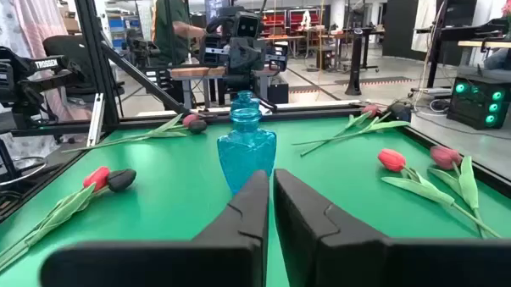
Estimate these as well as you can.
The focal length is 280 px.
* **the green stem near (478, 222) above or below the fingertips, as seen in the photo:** Below
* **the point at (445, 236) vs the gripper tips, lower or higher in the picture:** Lower
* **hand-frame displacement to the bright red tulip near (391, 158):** Right: 9.5 inches / down: 5.5 inches / forward: 12.7 inches
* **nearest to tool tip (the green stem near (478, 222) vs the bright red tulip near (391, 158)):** The green stem
